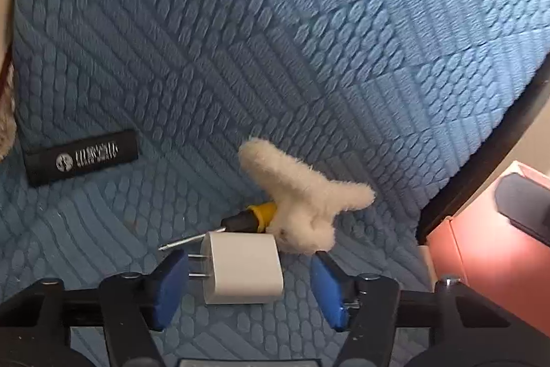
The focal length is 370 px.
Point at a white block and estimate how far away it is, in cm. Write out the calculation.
Location: (241, 264)
Opposite edges: (204, 268), (280, 267)
Size in pixels = √((280 - 204)² + (268 - 267)²) = 76 px
Real size ≈ 4.5 cm
Distance = focal length · real size / size in pixels = 370 · 4.5 / 76 = 21.9 cm
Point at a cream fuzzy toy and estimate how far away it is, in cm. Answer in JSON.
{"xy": [309, 200], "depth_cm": 22.4}
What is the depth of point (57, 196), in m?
0.214
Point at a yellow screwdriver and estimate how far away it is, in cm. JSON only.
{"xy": [252, 220], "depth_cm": 24.3}
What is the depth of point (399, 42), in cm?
20.6
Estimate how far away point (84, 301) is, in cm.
8.6
